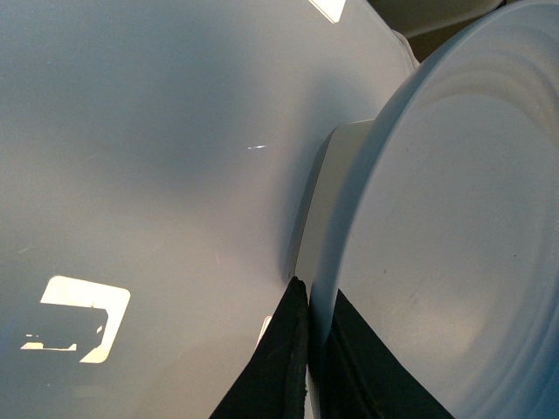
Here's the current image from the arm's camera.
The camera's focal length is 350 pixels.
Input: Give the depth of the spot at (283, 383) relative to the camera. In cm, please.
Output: 6.7cm
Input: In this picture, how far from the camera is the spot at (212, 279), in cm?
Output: 38.5cm
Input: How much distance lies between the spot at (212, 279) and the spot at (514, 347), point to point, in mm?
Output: 282mm
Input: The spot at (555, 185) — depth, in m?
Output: 0.180m
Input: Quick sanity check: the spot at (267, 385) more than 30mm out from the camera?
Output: yep
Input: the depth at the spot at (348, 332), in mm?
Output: 76mm
